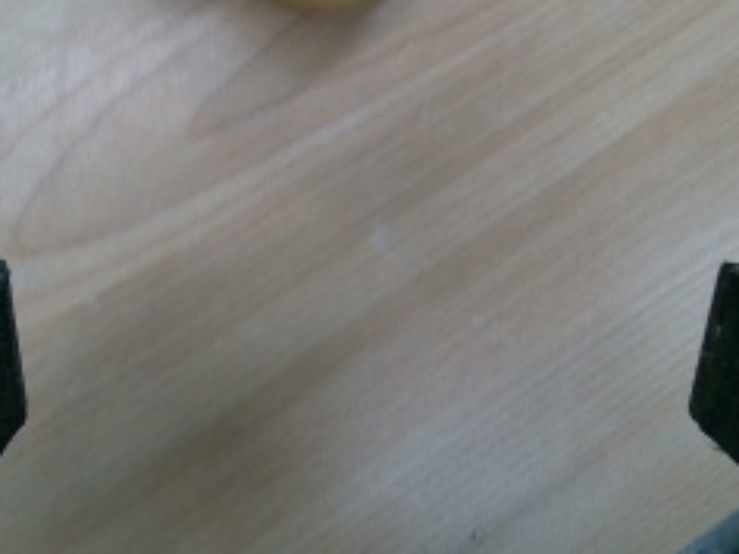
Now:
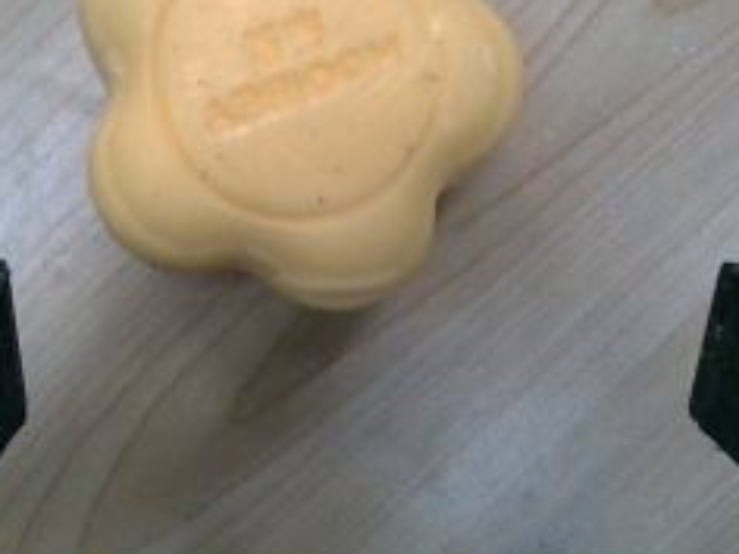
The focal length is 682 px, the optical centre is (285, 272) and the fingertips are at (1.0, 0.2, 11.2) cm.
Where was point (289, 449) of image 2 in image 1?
[243, 171]
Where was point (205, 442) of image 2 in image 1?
[158, 150]
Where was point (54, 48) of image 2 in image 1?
out of view
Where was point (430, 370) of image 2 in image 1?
[394, 121]
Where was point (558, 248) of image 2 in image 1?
[533, 28]
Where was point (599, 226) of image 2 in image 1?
[574, 15]
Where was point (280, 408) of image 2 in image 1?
[240, 129]
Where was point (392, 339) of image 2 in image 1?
[362, 82]
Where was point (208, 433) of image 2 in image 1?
[163, 141]
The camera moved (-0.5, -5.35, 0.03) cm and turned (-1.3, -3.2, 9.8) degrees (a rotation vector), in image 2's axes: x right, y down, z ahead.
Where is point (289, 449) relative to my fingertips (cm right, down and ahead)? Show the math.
In image 1: (243, 171)
Lens distortion: small
With the camera's turn undone = (243, 171) rotated by (1.3, 3.2, -9.8) degrees = (263, 161)
Disparity in y = 161 − 449 = -288 px
Pixels from centre = 161 − 272 = -111 px
Depth = (focal length × move down − pixels from centre × move ahead) / disparity = (682 × (-5.35) − (-111) × 0.03) / (-288) = (-3648.7 − (-3.33)) / (-288) = -3645.37 / (-288) = 12.7 cm
Right of the camera = (x − centre x) × depth / focal length = (289 − 285) × 12.7 / 682 = 0.1 cm
Down from the camera = (y − centre y) × depth / focal length = (449 − 272) × 12.7 / 682 = 3.3 cm
Offset = (right, down, depth) − fingertips = (0.1, 3.3, 12.7) − (1.0, 0.2, 11.2) = (-0.9, 3.1, 1.5) cm
Between the fingers? no
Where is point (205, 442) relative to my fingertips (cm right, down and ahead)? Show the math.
In image 1: (158, 150)
Lens distortion: small
With the camera's turn undone = (158, 150) rotated by (1.3, 3.2, -9.8) degrees = (176, 155)
Disparity in y = 155 − 442 = -287 px
Pixels from centre = 155 − 272 = -117 px
Depth = (focal length × move down − pixels from centre × move ahead) / disparity = (682 × (-5.35) − (-117) × 0.03) / (-287) = (-3648.7 − (-3.51)) / (-287) = -3645.19 / (-287) = 12.7 cm
Right of the camera = (x − centre x) × depth / focal length = (205 − 285) × 12.7 / 682 = -1.5 cm
Down from the camera = (y − centre y) × depth / focal length = (442 − 272) × 12.7 / 682 = 3.2 cm
Offset = (right, down, depth) − fingertips = (-1.5, 3.2, 12.7) − (1.0, 0.2, 11.2) = (-2.5, 3.0, 1.5) cm
Between the fingers? no
